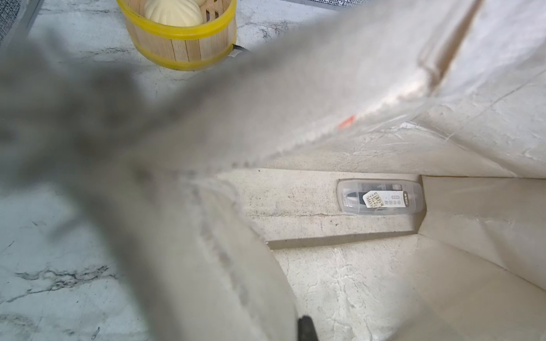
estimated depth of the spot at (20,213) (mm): 298
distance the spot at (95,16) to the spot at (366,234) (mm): 492
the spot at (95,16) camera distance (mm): 420
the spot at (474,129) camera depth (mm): 167
